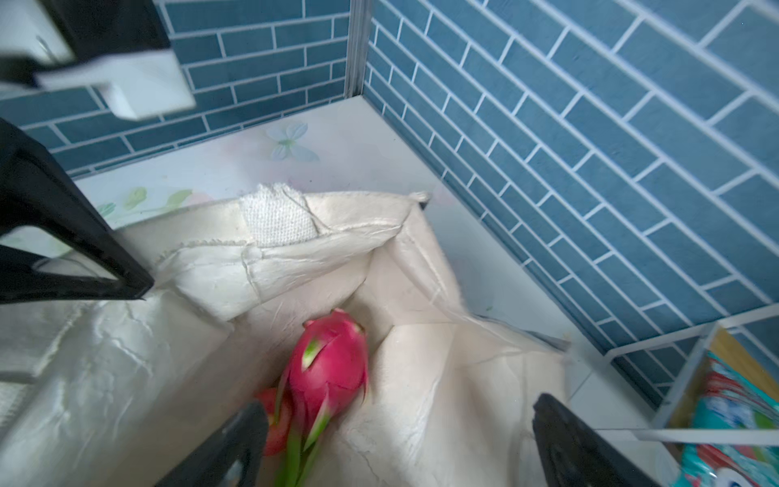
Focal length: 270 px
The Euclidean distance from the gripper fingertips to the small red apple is 24.4 centimeters.
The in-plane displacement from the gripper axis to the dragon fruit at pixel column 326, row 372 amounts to 6.8 centimeters left and 13.7 centimeters down.
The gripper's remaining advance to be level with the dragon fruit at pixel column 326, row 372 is 13.6 centimeters.
